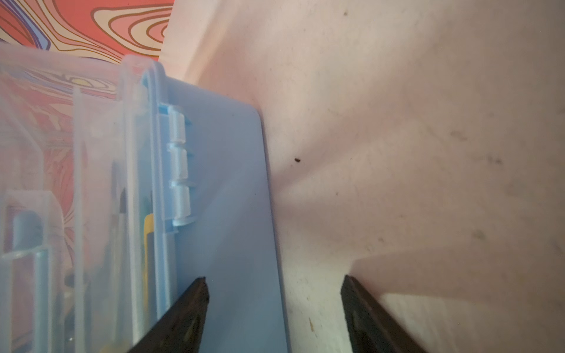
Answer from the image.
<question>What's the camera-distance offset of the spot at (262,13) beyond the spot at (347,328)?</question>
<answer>50 mm</answer>
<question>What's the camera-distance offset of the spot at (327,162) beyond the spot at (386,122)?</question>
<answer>22 mm</answer>
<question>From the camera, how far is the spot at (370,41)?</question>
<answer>84 mm</answer>
